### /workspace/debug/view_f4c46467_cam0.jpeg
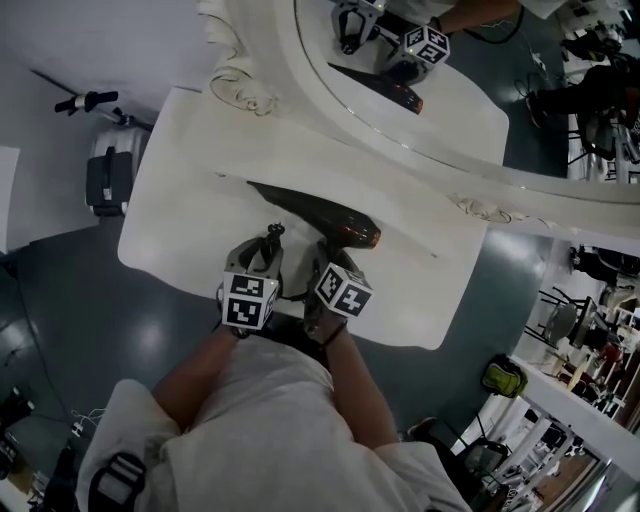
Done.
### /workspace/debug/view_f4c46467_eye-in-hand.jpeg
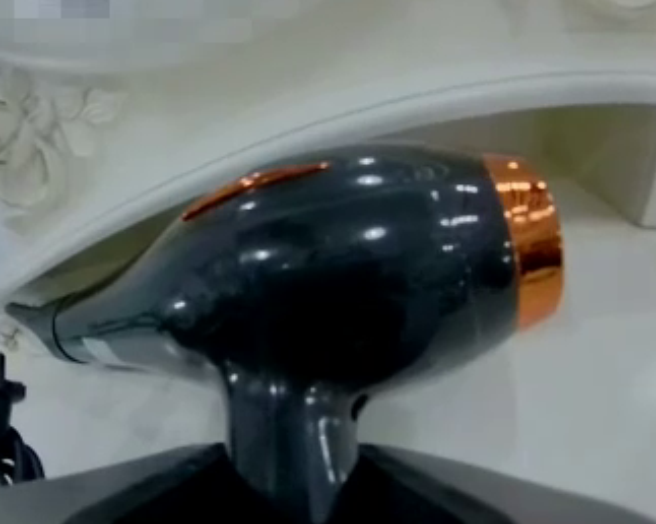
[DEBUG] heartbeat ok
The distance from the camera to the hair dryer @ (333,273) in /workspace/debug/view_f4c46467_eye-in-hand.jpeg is 0.077 meters.
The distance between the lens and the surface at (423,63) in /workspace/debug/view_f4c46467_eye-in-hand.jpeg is 0.186 meters.
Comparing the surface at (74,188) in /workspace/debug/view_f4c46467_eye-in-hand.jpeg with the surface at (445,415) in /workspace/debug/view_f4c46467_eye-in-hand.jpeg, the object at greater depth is the surface at (74,188) in /workspace/debug/view_f4c46467_eye-in-hand.jpeg.
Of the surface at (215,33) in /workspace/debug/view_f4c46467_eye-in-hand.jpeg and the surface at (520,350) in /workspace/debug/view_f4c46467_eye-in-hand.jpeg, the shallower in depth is the surface at (520,350) in /workspace/debug/view_f4c46467_eye-in-hand.jpeg.
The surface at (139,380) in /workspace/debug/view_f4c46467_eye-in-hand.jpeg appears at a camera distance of 0.170 meters.
